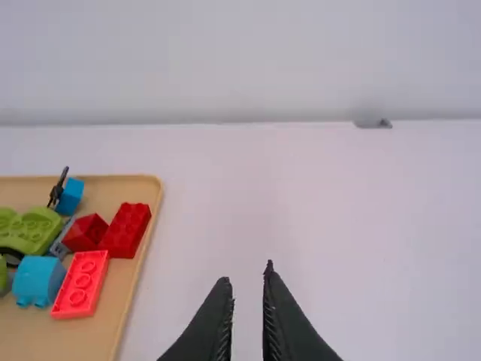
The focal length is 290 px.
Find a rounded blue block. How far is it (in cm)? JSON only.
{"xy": [34, 281], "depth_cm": 24.9}
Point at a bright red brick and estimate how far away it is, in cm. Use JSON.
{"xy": [80, 284], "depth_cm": 26.0}
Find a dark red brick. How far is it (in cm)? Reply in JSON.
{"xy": [126, 229], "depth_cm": 30.3}
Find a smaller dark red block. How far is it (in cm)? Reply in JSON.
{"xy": [85, 231], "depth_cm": 29.0}
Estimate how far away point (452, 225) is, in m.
0.340
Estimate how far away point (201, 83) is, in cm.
52.8
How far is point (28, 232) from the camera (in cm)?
29.4
